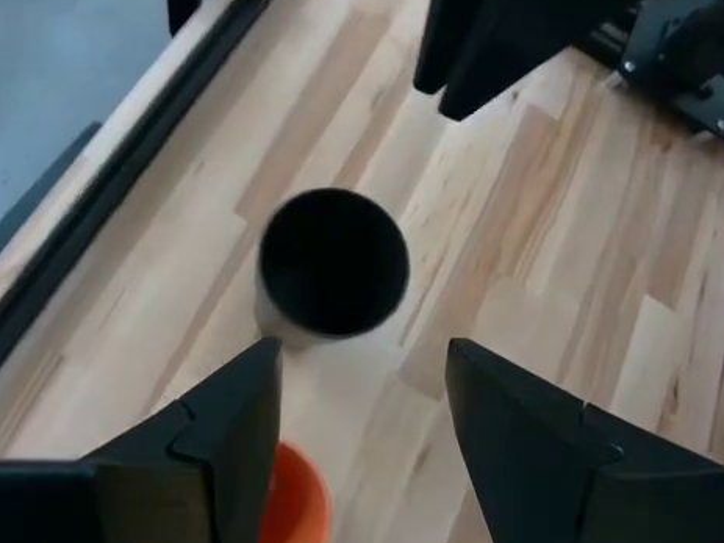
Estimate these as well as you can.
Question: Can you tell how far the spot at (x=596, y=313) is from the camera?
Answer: approx. 44.0 centimetres

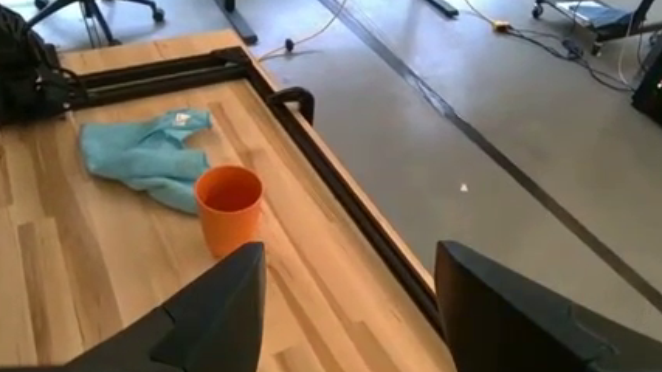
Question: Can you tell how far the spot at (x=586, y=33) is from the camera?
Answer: approx. 348.4 centimetres

